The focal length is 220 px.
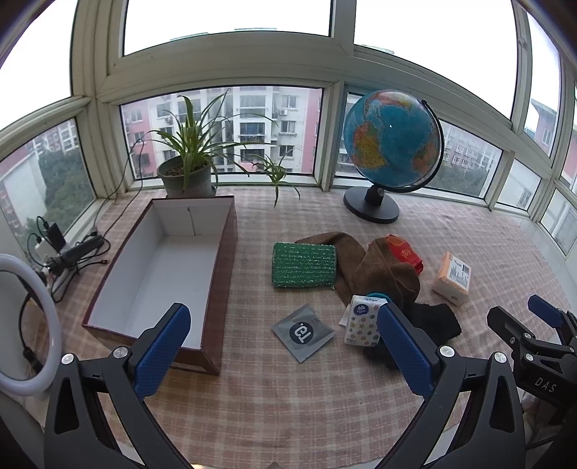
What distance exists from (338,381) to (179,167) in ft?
2.024

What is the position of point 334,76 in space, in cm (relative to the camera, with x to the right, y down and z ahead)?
(12.3, -40.5, 43.4)

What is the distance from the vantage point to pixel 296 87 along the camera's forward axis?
494 millimetres

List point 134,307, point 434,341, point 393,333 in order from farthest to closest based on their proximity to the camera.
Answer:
1. point 134,307
2. point 434,341
3. point 393,333

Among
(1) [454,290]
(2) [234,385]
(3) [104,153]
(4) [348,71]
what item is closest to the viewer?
(2) [234,385]

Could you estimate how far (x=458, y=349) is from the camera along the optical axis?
0.283 metres

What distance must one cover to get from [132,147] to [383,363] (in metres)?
0.863

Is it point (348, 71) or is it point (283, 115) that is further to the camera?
point (283, 115)

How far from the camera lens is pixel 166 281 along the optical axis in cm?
37.3

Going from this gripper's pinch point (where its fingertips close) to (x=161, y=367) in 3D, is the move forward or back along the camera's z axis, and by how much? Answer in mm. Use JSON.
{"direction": "back", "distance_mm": 59}

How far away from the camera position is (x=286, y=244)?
0.408 meters

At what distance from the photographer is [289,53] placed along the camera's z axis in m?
0.390

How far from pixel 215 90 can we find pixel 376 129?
1.402ft

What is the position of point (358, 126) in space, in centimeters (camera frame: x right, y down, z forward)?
(15.8, -24.3, 41.5)

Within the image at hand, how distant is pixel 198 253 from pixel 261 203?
0.233 m

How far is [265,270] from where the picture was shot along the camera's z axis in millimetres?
419

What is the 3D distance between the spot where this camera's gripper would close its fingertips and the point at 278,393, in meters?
0.211

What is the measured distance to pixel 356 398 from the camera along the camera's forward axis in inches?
9.56

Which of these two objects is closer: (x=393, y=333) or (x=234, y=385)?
(x=393, y=333)

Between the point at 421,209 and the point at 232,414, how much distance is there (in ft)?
2.457

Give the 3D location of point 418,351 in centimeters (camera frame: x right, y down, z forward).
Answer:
(5.2, 4.3, 6.7)

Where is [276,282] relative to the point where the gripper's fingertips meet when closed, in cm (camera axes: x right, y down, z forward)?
(-1.4, 3.9, 24.9)

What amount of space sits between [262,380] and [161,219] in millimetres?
383

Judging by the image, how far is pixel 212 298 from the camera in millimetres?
256

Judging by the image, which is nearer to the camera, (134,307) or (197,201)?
(134,307)

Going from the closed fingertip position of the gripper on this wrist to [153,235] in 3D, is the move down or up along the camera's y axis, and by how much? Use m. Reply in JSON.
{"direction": "up", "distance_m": 0.043}

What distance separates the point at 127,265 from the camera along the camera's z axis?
12.36 inches
